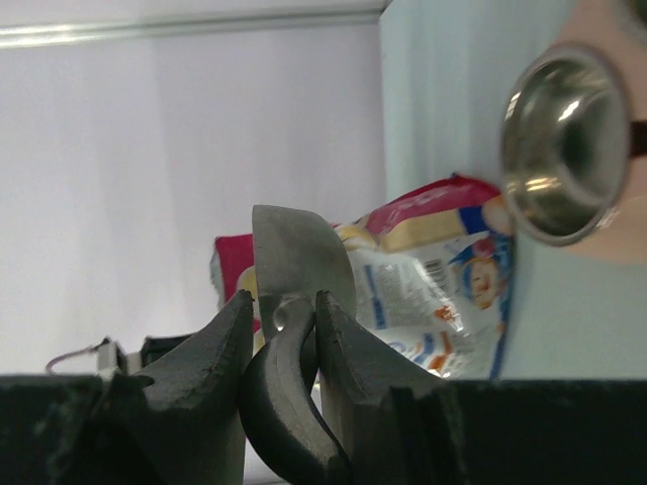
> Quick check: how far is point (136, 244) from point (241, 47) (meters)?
0.453 m
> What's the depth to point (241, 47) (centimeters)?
It's roughly 85.2 cm from the lens.
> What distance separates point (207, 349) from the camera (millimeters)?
The camera is 89 mm from point (207, 349).
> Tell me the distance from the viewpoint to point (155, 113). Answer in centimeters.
Depth: 84.4 cm.
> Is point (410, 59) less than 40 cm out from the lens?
nope
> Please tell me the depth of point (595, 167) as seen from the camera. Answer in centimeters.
That's 32.6 cm.
